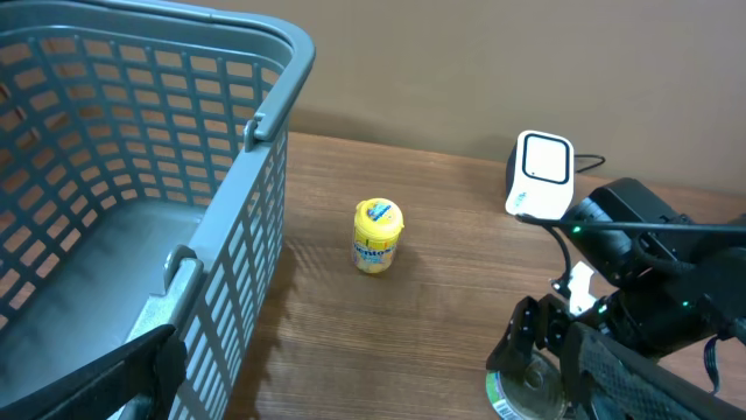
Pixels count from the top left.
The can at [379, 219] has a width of 2 inches.
